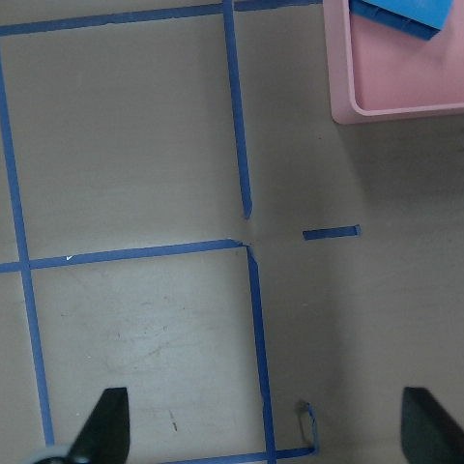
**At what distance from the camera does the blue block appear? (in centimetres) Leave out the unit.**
42.9

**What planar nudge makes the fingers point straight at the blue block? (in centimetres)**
right 16.7, then up 23.4

